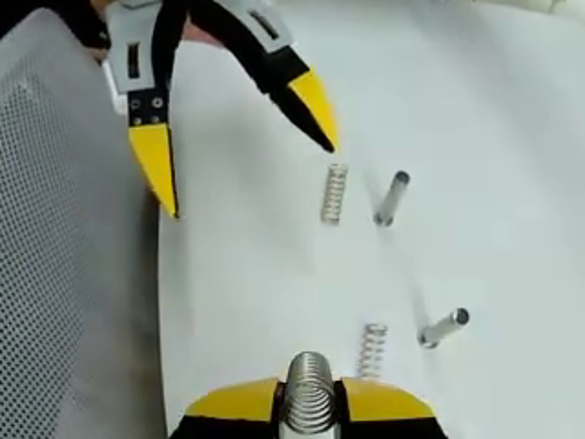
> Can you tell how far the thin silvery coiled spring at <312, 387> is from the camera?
115 mm
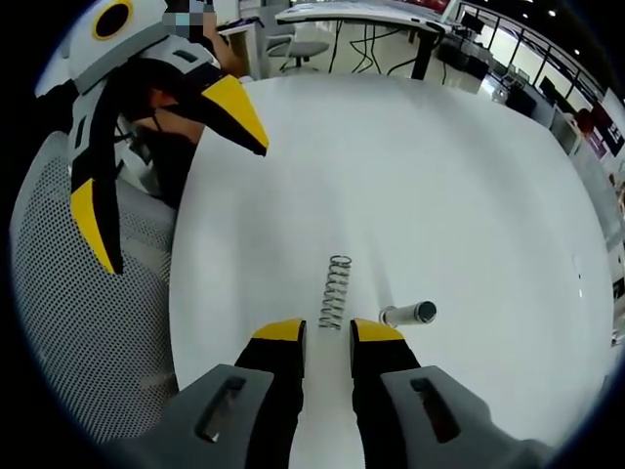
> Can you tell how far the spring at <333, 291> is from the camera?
143 mm
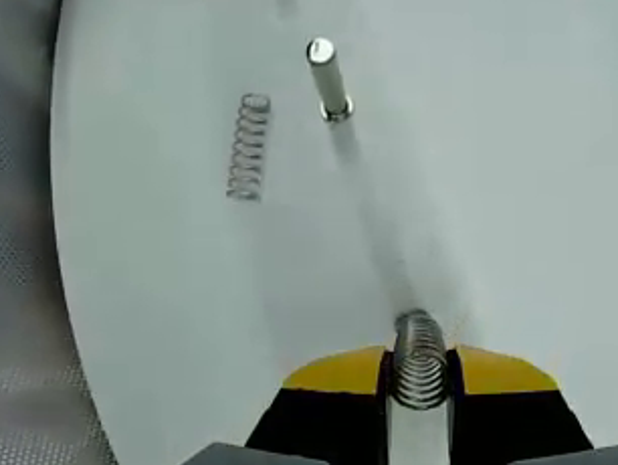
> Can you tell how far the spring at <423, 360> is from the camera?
115 mm
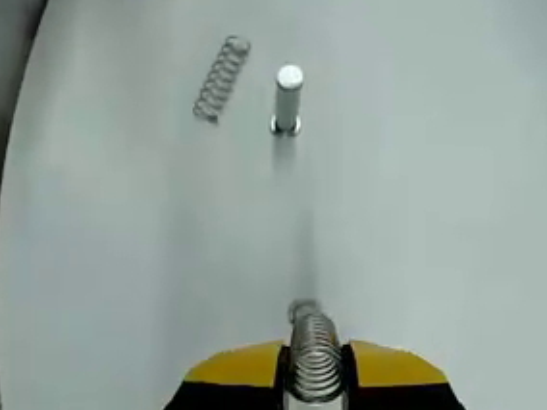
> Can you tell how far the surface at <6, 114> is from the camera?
235 mm
